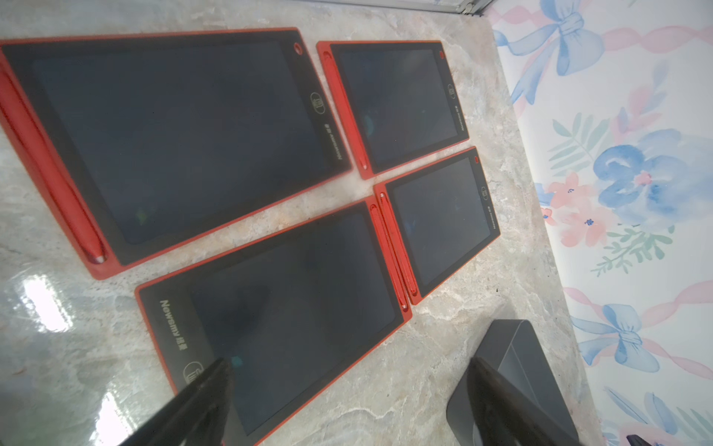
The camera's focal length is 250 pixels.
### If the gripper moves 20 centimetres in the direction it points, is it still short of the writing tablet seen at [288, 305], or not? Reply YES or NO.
NO

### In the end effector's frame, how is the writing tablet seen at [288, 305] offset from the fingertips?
It's 5.7 centimetres left, 7.2 centimetres down and 10.8 centimetres forward in the gripper's frame.

